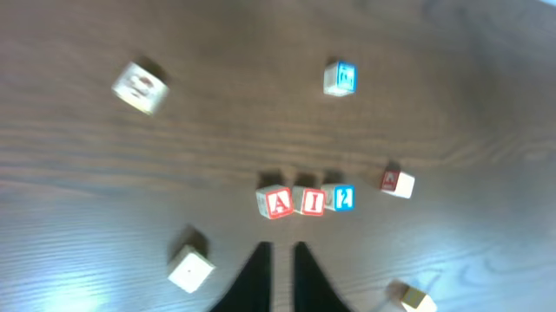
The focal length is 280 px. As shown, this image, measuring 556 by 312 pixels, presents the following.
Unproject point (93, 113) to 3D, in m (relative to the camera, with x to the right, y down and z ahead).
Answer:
(-0.177, -0.040, 0.265)

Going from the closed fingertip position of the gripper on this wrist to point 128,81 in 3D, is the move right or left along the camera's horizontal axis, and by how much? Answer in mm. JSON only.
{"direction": "left", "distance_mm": 136}

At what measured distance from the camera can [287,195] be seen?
0.317 meters

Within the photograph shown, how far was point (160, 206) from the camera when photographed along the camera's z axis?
0.290 metres

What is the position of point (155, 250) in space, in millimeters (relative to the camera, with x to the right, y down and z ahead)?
(-128, 97, 289)

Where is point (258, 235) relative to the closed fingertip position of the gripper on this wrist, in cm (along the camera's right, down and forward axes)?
(-2.5, 6.0, 24.1)

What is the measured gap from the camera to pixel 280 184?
1.140 ft

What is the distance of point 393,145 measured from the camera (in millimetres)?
426

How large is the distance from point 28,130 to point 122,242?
0.427ft

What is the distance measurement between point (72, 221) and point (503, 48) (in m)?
0.743

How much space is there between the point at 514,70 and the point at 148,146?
685 millimetres

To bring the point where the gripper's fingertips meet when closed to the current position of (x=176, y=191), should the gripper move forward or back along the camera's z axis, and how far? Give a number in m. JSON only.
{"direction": "forward", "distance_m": 0.202}

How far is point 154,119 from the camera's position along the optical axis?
0.944ft

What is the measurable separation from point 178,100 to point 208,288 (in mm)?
208

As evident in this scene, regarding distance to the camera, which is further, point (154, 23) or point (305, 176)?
point (305, 176)

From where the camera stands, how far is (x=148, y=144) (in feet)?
0.938

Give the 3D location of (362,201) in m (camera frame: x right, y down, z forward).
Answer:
(0.117, 0.064, 0.401)

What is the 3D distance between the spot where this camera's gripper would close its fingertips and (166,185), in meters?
0.230

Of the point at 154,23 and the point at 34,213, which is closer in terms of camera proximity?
the point at 34,213

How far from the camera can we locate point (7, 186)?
0.786 ft

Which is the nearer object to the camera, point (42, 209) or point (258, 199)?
point (42, 209)

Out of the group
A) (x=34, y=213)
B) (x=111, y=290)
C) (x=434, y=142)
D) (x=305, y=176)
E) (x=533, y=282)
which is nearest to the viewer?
(x=34, y=213)

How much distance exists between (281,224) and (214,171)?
0.347 feet

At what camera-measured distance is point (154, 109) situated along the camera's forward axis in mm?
288

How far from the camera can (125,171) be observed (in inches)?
10.91

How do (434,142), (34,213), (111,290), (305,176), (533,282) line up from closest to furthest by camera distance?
(34,213) → (111,290) → (305,176) → (434,142) → (533,282)

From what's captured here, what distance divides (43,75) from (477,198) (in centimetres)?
64.8
